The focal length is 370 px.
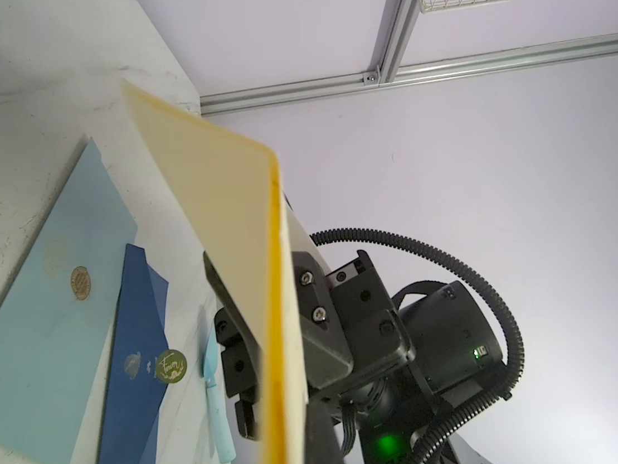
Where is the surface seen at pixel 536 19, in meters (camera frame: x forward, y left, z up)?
(0.682, -0.425, 0.372)

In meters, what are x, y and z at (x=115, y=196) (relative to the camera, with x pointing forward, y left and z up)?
(0.373, 0.193, 0.034)

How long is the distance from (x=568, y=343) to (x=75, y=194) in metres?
0.853

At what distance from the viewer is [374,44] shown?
2.252 feet

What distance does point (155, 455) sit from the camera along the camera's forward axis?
1.318 ft

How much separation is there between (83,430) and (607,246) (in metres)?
0.906

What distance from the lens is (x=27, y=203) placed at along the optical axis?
257 mm

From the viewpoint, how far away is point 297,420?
0.076 m

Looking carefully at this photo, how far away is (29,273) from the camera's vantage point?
25.0 centimetres

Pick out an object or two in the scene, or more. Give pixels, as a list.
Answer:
- sheet [222, 206]

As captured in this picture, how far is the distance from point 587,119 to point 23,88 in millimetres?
951

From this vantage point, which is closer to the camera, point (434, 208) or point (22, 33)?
point (22, 33)

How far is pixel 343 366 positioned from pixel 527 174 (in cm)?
76.1

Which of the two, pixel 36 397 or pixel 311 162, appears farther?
pixel 311 162

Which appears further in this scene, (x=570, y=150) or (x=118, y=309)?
(x=570, y=150)

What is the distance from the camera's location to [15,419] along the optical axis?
0.231 meters

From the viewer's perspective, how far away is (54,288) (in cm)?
27.3

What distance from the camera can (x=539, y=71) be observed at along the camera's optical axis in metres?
0.791
